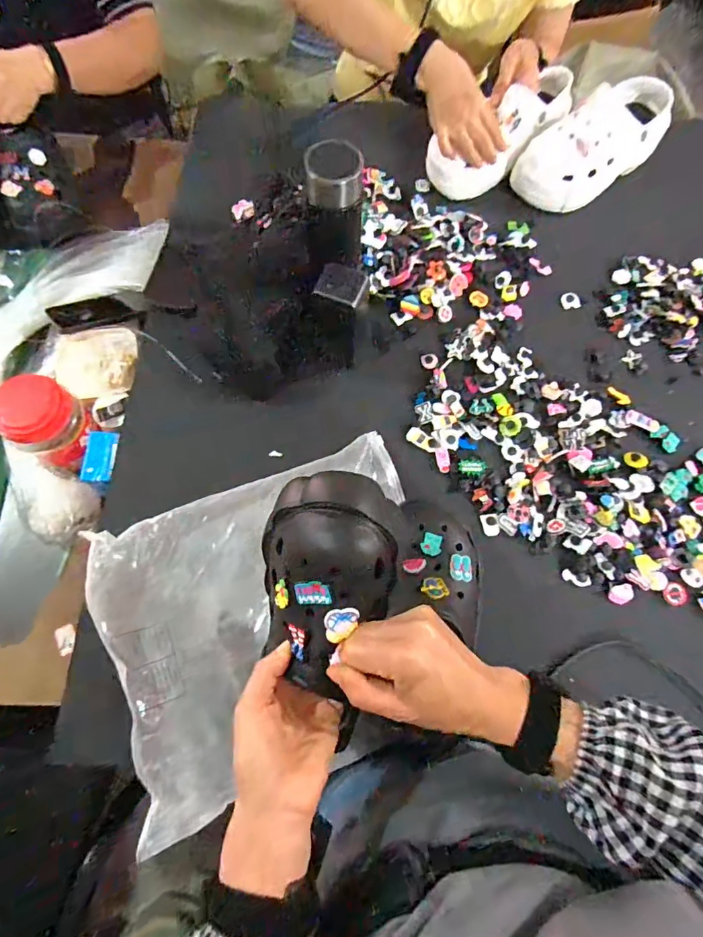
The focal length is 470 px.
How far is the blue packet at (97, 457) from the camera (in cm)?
57.9
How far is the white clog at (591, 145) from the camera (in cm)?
68.4
